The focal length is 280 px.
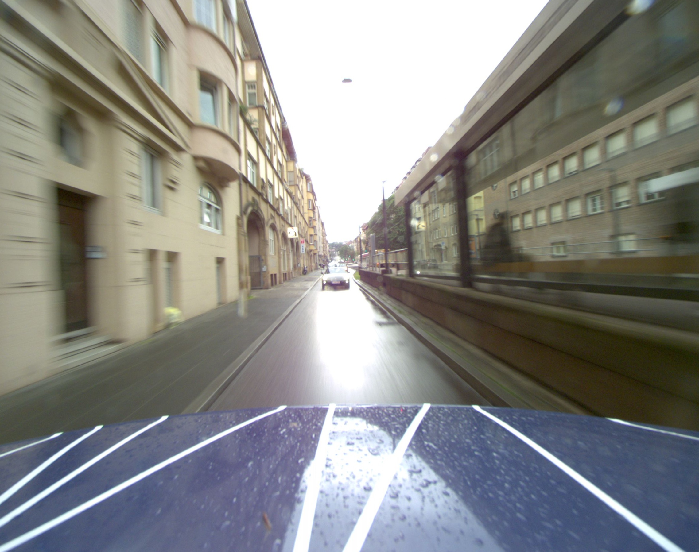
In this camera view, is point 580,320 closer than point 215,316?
Yes

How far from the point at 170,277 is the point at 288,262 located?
18512 millimetres

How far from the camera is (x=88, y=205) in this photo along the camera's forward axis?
4907 mm

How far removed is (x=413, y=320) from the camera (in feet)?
23.8

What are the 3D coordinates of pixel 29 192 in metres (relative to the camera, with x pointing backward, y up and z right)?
(-3.52, 1.14, -4.39)

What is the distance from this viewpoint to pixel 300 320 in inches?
327

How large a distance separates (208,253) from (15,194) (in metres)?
5.97

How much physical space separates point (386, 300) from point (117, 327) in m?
8.39

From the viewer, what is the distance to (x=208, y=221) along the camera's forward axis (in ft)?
32.3

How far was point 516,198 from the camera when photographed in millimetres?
29018

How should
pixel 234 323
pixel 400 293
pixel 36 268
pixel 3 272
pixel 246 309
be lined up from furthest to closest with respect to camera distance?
1. pixel 246 309
2. pixel 400 293
3. pixel 234 323
4. pixel 36 268
5. pixel 3 272

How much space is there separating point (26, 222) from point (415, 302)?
725cm

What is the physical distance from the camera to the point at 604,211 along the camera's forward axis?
20.2 meters

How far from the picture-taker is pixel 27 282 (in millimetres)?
3463

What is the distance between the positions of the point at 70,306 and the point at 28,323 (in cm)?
140

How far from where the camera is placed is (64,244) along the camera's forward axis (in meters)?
4.55

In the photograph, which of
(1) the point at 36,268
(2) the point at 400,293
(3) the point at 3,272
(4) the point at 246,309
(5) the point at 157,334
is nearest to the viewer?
(3) the point at 3,272

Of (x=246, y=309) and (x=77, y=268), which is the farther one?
(x=246, y=309)

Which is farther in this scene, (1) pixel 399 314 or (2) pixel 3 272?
(1) pixel 399 314

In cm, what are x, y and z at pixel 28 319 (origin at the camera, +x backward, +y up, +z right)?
(-347, -57, -427)

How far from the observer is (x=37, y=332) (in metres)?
3.59

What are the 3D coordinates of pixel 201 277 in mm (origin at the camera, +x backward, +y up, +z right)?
(-8690, -56, -4772)

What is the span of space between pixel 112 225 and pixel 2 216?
6.10ft
